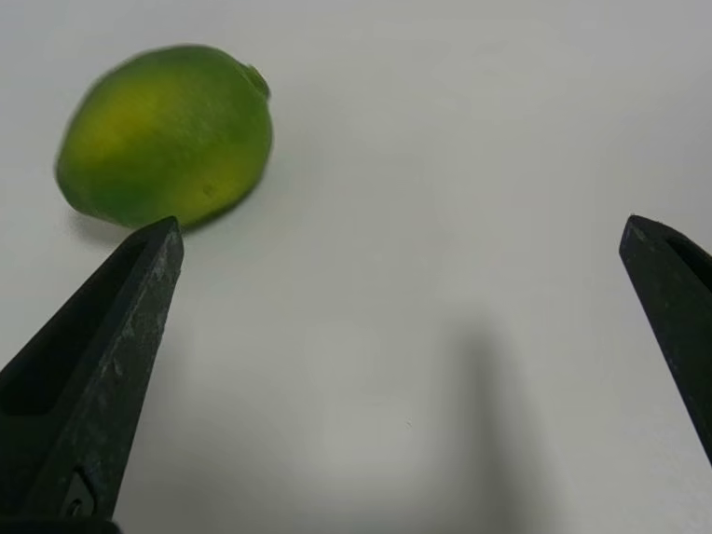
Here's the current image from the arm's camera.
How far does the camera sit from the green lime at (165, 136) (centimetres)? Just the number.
21.2
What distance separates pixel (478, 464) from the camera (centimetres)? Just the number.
18.2
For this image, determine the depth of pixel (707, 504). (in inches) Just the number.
6.4
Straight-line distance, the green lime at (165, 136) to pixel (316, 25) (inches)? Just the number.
4.9
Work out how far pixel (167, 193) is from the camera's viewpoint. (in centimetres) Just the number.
22.6
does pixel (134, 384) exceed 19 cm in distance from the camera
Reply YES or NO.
NO.
